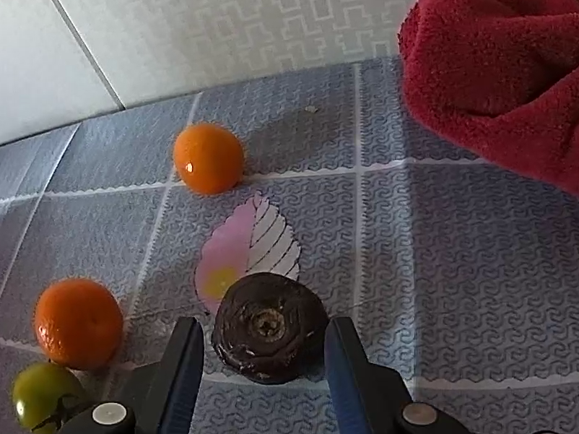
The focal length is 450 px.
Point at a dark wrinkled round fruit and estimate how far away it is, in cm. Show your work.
Pixel: (271, 324)
Opposite edges: (251, 379), (289, 279)
Span in the image = √((289 - 251)² + (379 - 279)²) = 107 px
Physical span ≈ 3.8 cm
Depth = focal length × physical span / span in the image = 450 × 3.8 / 107 = 16.0 cm
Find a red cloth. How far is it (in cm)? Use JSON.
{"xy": [507, 57], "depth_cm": 14.2}
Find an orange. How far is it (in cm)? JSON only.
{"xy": [78, 320], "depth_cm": 16.7}
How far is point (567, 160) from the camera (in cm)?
13.9
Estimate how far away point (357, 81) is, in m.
0.25
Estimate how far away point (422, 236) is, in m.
0.17
